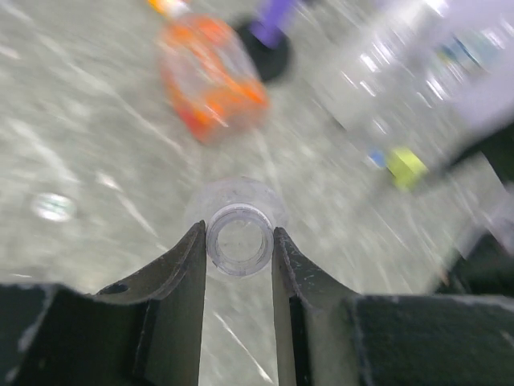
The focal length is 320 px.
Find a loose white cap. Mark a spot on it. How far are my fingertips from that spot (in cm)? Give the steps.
Where the fingertips would meet: at (243, 232), depth: about 14.9 cm
Loose white cap: at (52, 207), depth: about 34.7 cm
Ahead = object depth - fingertip depth = 34.7 - 14.9 = 19.8 cm
Right of the fingertips: about -22.1 cm
Down from the fingertips: about -0.4 cm
Total distance = sqrt(ahead^2 + right^2 + down^2) = sqrt(19.8^2 + (-22.1)^2 + (-0.4)^2) = 29.7 cm
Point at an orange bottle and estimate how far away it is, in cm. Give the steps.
Pixel: (210, 80)
Edge pixels: (164, 79), (245, 51)
Apparent span = sqrt((245 - 164)^2 + (79 - 51)^2) = 86 px
Physical span: about 10.9 cm
Depth = focal length * physical span / apparent span = 320 * 10.9 / 86 = 40.6 cm
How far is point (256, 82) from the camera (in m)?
0.389
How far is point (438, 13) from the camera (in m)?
0.362
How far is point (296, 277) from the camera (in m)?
0.092
